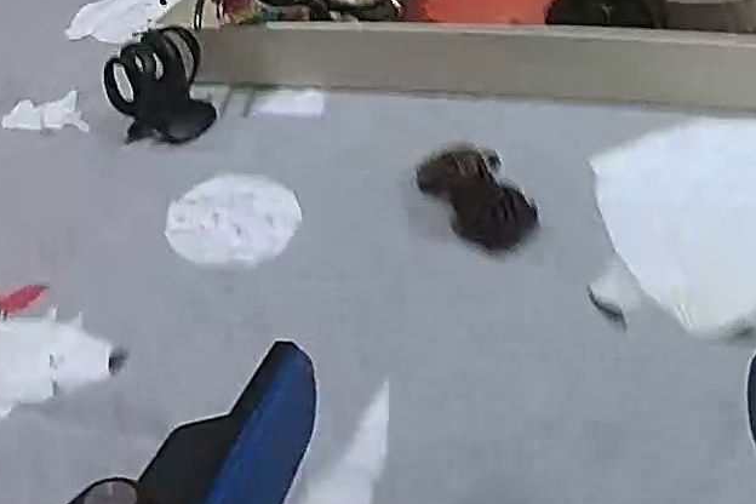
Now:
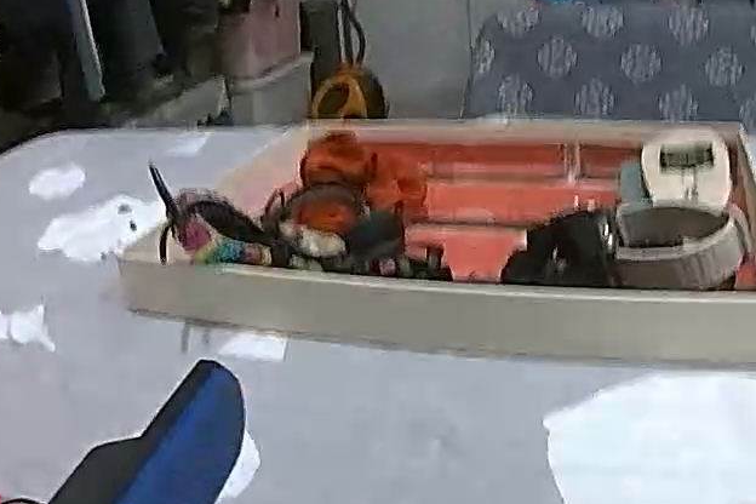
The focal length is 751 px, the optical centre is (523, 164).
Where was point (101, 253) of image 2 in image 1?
[132, 32]
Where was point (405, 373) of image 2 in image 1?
[448, 120]
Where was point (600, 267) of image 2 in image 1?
[646, 8]
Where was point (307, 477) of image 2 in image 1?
[350, 229]
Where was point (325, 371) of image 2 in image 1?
[366, 123]
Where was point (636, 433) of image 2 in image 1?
[685, 177]
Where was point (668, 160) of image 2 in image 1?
out of view
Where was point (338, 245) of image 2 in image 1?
out of view
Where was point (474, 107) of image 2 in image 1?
out of view
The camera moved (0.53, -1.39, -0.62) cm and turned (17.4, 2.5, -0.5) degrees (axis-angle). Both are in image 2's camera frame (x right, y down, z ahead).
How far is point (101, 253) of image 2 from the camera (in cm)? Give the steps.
Match in image 1: (132, 32)
Lens distortion: too large to triangulate
Estimated depth ≈ 42.4 cm
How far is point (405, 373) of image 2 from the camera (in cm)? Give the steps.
Match in image 1: (448, 120)
Lens distortion: too large to triangulate
Estimated depth ≈ 30.8 cm
